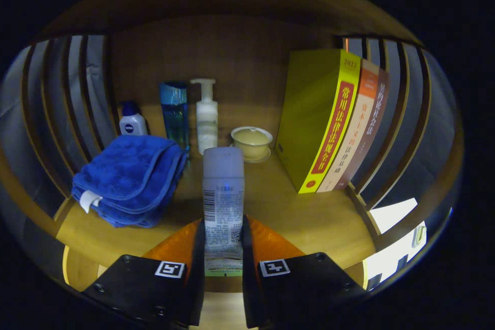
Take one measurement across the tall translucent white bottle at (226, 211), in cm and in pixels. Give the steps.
Actual size ~ 3.0 cm
Opposite edges: (203, 211), (243, 211)
Apparent size = 243 - 203 = 40 px
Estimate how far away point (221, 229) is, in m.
0.12
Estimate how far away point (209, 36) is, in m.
0.24
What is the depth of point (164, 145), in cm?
24.9
